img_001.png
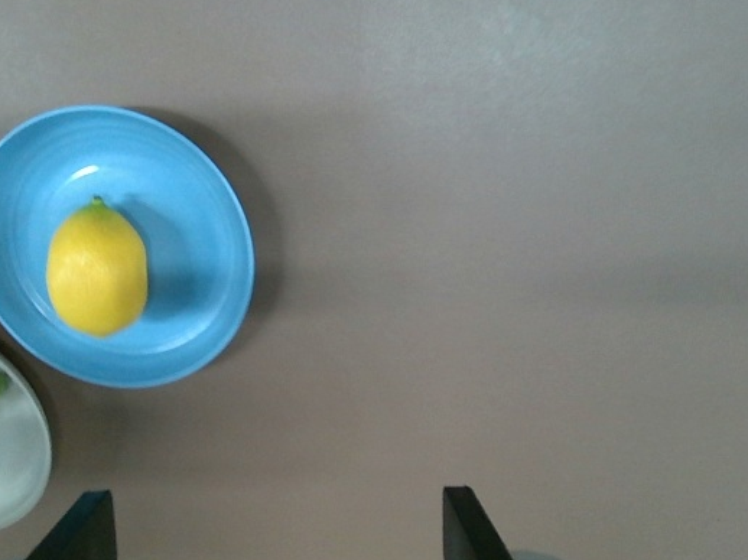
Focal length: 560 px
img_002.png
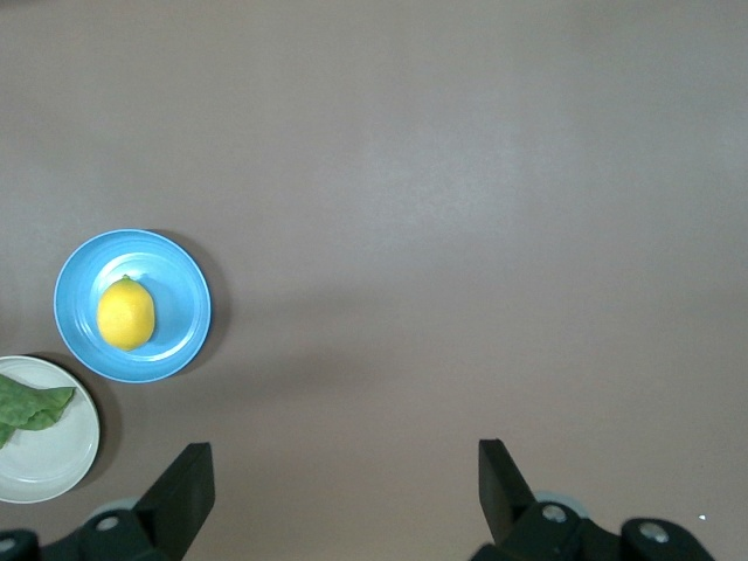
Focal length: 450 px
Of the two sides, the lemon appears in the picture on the left.
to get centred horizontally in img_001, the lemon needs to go right.
